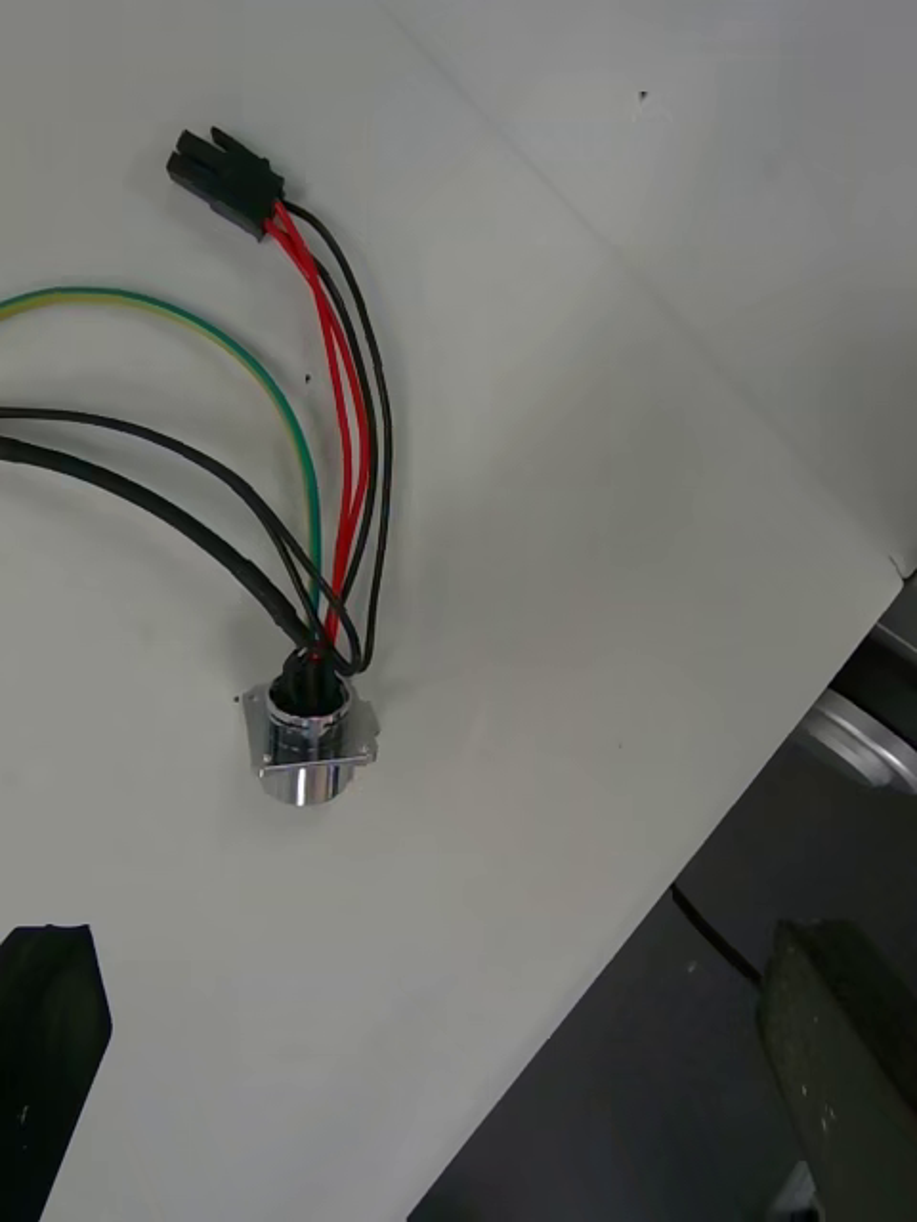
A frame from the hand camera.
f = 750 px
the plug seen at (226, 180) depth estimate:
0.169 m
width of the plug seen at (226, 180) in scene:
0.015 m
